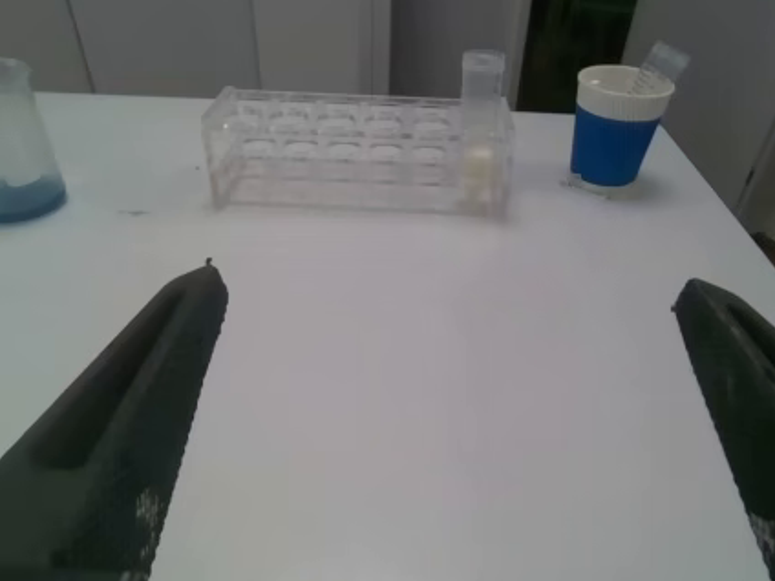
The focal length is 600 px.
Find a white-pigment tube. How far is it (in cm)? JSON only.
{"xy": [481, 136], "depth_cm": 45.0}
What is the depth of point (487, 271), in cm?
42.4
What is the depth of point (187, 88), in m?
1.375
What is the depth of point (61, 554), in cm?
6.5
